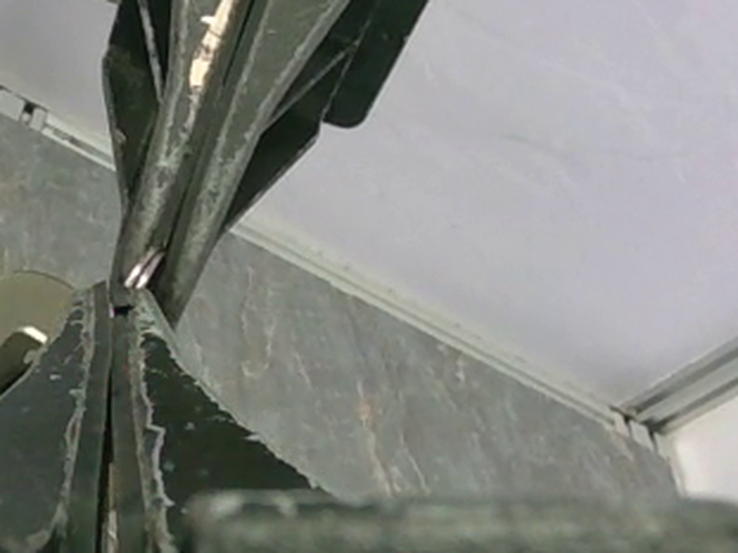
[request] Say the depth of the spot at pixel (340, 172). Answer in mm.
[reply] It's roughly 848 millimetres from the lens.
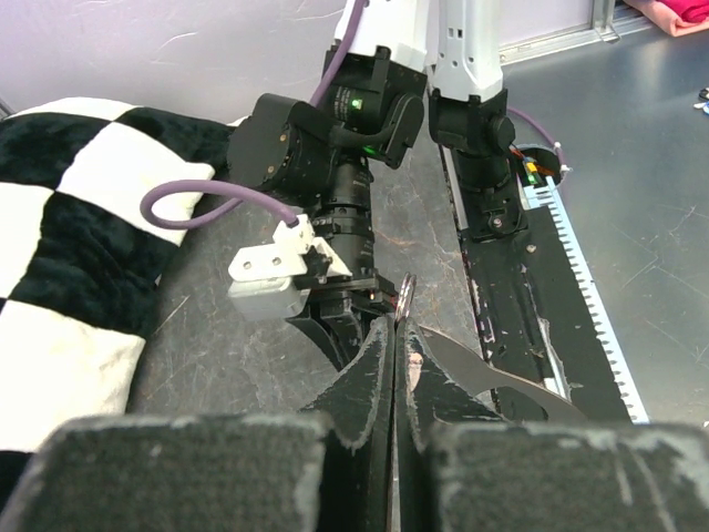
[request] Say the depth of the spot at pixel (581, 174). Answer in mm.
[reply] It's roughly 583 millimetres from the lens.
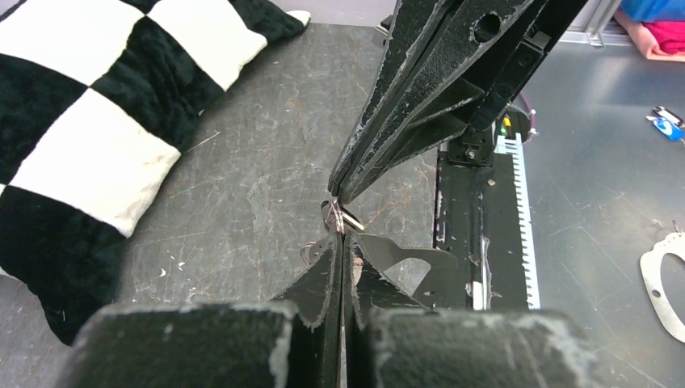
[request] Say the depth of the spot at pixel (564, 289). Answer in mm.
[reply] It's roughly 428 millimetres from the lens.
